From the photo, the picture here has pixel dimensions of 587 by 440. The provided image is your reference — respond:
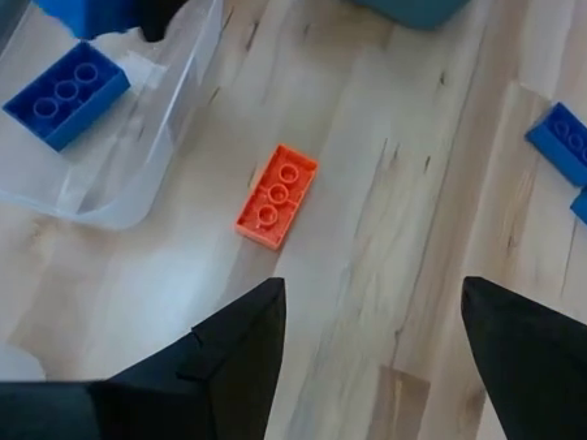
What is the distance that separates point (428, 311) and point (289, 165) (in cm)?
14.4

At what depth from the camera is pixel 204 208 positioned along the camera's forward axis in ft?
0.961

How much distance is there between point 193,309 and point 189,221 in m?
0.058

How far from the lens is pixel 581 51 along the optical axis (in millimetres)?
367

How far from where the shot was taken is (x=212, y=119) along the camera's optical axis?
1.007 feet

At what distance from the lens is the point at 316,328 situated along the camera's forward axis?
28.5 centimetres

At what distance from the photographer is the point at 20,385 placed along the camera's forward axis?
1.49 inches

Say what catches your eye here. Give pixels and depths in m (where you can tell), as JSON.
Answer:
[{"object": "orange block", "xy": [276, 194], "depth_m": 0.285}, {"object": "clear bin", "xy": [109, 182]}]

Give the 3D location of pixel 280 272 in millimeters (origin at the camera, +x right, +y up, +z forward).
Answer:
(-8, -36, 290)

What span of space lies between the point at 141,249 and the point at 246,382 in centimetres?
22.6

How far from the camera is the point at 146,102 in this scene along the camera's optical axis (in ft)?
0.993

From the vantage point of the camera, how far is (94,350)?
0.266 metres

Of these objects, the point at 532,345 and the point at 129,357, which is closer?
the point at 532,345

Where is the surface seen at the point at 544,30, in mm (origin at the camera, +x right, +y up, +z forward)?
(231, 175, 366)

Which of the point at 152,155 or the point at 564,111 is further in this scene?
the point at 564,111

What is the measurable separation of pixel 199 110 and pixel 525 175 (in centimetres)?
26.1

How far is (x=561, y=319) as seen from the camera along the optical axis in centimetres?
7.5

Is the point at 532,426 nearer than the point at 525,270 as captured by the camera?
Yes
